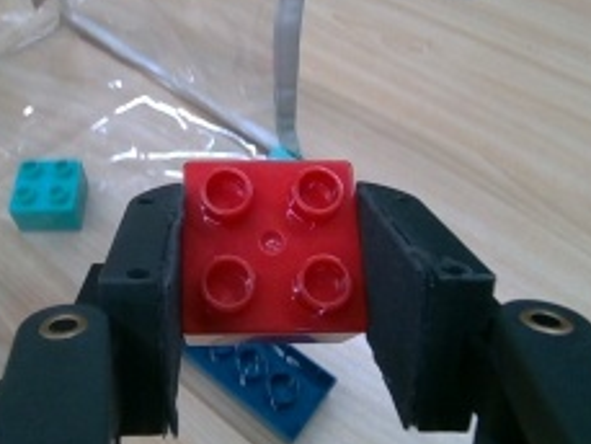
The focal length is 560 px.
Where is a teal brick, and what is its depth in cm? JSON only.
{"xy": [52, 184], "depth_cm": 27.6}
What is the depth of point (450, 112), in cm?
33.4
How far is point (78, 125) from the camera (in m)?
0.33
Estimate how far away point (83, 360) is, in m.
0.06
